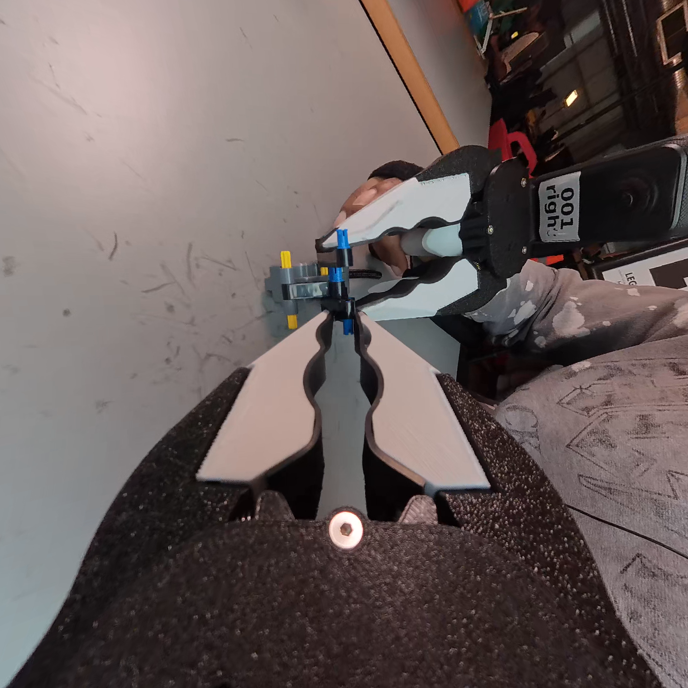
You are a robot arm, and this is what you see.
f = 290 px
What's the z-distance of point (489, 50) from the camera? Answer: 256.9 cm or so.
Guess how far point (319, 285) is from the lens. Answer: The depth is 14.7 cm.
Tell me how far into the scene point (209, 194) sits, measured from the camera. Answer: About 17.9 cm from the camera.
